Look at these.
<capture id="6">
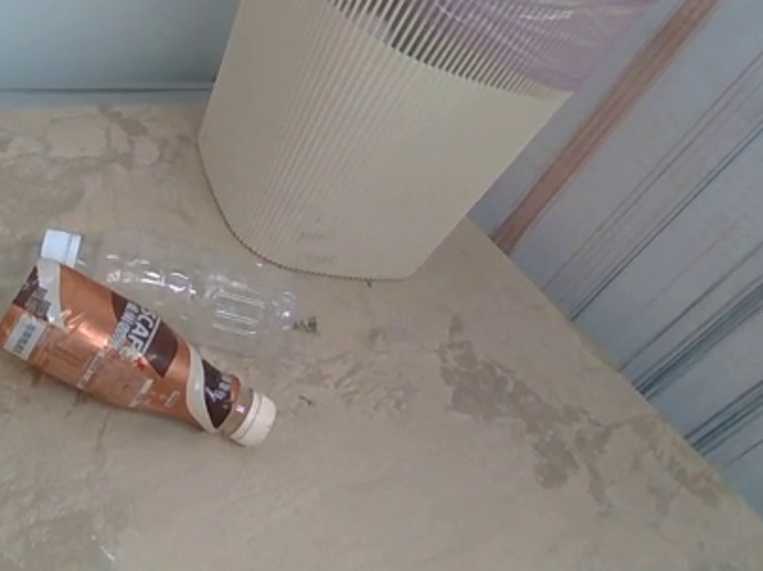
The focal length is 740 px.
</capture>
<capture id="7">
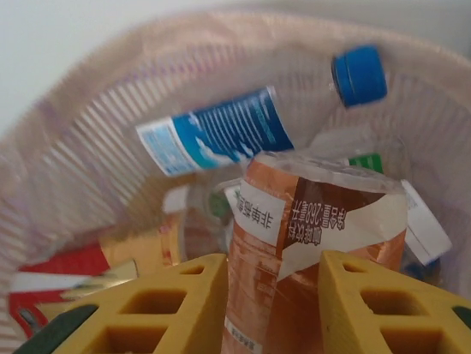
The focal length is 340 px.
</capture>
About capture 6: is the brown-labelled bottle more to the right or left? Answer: left
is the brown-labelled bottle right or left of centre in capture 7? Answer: right
